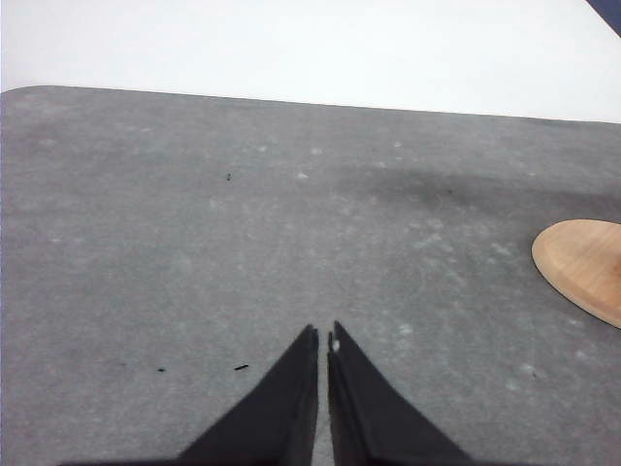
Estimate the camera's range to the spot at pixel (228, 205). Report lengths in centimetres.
around 41.1 centimetres
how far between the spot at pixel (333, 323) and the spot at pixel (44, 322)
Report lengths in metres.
around 0.179 metres
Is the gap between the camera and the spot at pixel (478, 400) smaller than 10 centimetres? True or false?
false
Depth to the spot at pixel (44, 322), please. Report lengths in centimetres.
around 27.2 centimetres
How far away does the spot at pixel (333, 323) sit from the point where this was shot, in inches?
around 11.5 inches
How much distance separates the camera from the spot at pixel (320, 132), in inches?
around 23.5 inches
